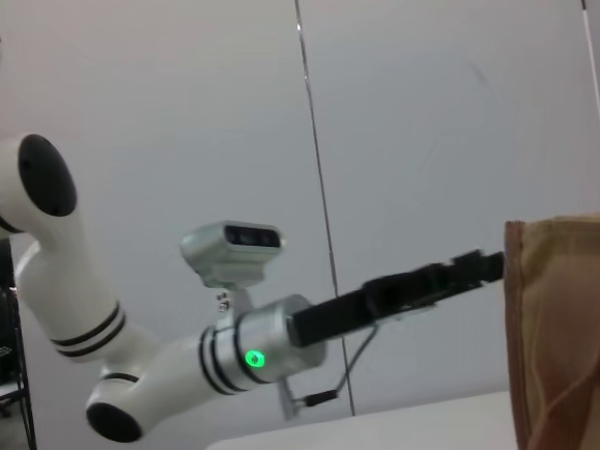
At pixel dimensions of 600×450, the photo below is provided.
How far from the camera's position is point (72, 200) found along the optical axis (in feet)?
1.574

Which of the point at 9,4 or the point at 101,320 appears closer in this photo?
the point at 101,320

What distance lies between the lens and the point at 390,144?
845 mm

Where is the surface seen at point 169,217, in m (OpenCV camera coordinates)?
(-0.169, -0.010, 0.817)

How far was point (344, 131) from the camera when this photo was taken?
33.04 inches

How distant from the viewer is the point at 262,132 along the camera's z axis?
0.829 metres

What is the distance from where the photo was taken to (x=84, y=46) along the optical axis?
80.9 centimetres

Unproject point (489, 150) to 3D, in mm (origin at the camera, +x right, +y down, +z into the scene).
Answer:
(260, -102, 857)

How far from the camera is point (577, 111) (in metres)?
0.870

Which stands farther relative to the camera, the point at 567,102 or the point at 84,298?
the point at 567,102

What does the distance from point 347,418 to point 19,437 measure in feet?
6.589

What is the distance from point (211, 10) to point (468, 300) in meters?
0.514

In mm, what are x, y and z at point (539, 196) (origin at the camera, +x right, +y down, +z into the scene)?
(330, -39, 861)

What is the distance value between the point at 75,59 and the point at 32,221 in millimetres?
419

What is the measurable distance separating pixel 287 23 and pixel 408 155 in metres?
0.238

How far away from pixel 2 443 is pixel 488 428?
216.3 centimetres

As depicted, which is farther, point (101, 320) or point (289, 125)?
point (289, 125)

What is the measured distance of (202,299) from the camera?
2.690ft

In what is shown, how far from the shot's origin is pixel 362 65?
0.844 metres

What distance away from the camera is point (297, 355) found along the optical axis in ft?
1.582

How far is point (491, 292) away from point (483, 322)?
42mm
